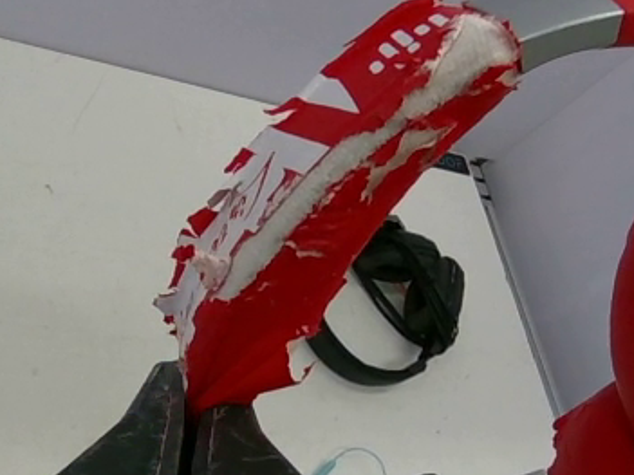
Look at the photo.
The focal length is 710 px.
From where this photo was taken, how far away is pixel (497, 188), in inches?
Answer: Somewhere near 42.3 inches.
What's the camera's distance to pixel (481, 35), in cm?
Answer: Roughly 10.3 centimeters.
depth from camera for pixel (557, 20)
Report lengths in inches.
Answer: Estimated at 4.1 inches.
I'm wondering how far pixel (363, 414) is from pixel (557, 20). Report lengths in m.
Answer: Estimated: 0.632 meters.
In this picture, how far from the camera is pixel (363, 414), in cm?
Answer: Maybe 70.2 centimeters.
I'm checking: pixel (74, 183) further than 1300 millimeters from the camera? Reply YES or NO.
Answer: NO
